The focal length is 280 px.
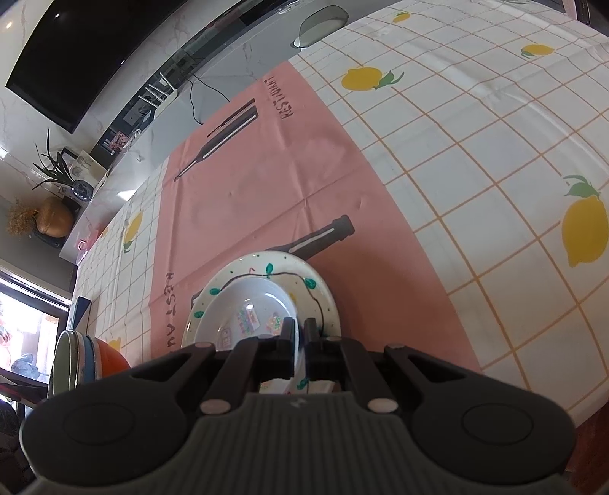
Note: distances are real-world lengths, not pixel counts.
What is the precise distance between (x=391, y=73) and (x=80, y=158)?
2.03 m

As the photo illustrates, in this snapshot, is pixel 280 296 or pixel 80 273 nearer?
pixel 280 296

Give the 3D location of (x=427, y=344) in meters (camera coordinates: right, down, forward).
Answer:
(0.070, 0.048, 0.140)

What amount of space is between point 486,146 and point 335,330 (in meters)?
0.17

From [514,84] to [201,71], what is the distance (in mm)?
1468

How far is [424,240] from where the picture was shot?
6.55 inches

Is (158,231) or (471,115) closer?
(471,115)

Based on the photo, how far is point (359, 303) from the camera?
174 mm

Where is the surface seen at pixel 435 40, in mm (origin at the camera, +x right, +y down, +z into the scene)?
(162, -258, 238)

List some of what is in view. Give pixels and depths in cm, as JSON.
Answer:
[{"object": "white plate", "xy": [316, 300], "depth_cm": 16.7}, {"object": "small white bowl", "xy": [243, 308], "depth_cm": 18.4}]

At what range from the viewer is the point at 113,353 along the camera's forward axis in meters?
0.24

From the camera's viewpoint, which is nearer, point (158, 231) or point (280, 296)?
point (280, 296)

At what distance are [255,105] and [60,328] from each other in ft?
8.61

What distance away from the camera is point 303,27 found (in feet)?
3.41

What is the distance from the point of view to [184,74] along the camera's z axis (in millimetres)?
1263

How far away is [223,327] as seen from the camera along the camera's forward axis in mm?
188

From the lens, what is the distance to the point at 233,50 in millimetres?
1085

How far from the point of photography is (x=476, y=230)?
0.489ft
